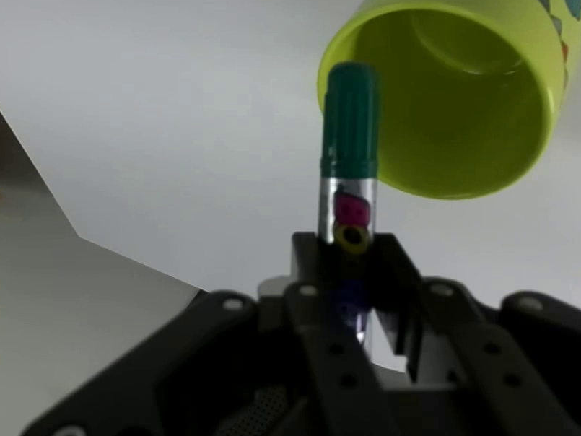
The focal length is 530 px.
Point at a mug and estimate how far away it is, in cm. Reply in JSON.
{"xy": [447, 117], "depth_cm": 25.2}
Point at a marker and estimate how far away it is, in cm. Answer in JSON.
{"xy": [349, 124], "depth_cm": 15.7}
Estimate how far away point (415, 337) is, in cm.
12.9
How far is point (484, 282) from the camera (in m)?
0.390
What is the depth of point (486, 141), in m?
0.226
